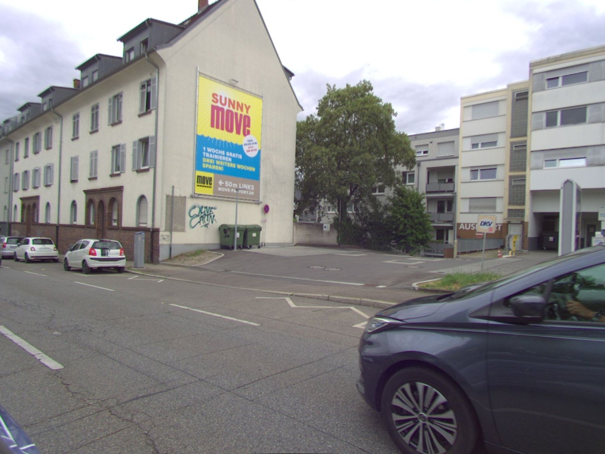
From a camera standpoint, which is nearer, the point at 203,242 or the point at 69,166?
the point at 203,242

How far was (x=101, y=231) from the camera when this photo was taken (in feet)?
80.7

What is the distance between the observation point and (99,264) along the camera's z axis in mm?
15504

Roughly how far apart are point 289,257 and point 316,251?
17.3 ft

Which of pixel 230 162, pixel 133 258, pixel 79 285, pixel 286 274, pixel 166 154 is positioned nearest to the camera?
pixel 79 285

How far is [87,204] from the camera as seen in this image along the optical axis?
25.6 metres

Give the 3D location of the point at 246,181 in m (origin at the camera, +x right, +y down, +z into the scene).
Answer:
(-3.50, -2.79, 23.53)

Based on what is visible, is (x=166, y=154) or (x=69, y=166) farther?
(x=69, y=166)

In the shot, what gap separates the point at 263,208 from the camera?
24694 mm

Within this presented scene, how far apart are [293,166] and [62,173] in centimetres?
1830

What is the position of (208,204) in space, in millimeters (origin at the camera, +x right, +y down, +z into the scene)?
(-5380, -1240, 21539)

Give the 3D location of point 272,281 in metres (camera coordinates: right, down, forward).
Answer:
(-1.09, 1.88, 13.45)

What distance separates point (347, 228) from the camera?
31943 millimetres

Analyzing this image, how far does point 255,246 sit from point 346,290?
12.7 m

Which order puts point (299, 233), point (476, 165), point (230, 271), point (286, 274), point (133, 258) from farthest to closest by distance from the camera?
point (476, 165) > point (299, 233) > point (133, 258) > point (230, 271) > point (286, 274)

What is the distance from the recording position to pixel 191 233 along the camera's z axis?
20752mm

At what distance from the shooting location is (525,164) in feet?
98.7

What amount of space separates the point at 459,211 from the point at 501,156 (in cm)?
554

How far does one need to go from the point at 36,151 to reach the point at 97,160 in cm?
1462

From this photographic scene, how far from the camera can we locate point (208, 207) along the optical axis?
2156 cm

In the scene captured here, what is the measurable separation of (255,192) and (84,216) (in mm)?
12421

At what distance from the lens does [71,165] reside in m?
27.5

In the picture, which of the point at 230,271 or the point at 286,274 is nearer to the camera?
the point at 286,274
